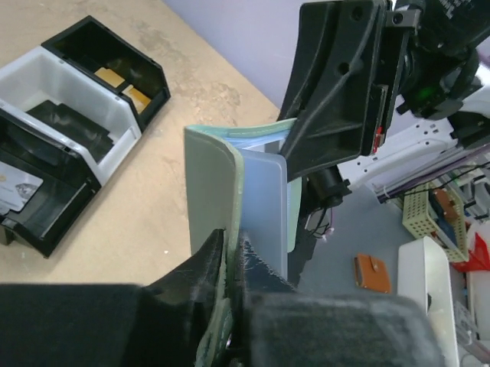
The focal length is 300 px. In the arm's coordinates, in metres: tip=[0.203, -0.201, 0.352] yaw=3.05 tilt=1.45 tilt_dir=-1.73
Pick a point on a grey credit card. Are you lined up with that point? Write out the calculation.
Grey credit card: pixel (19, 185)
Going straight down, the gripper lands at: (105, 328)
Offset right in the image ~ -0.153 m
Offset up in the image ~ 0.162 m
Image right, in the arm's axes = (cos(yaw), sin(yaw)) = (cos(3.05), sin(3.05)) = (-0.996, 0.091)
Image up, in the arm's axes = (-sin(yaw), cos(yaw)) = (-0.091, -0.996)
Move = offset right * image right + offset up * image up = -0.153 * (-0.996, 0.091) + 0.162 * (-0.091, -0.996) = (0.138, -0.175) m
New position = tip + move = (0.203, -0.201) + (0.138, -0.175) = (0.341, -0.376) m
Distance to move = sqrt(0.138**2 + (-0.175)**2) = 0.223 m
Lined up (within 0.02 m)? 0.223 >= 0.02, so no
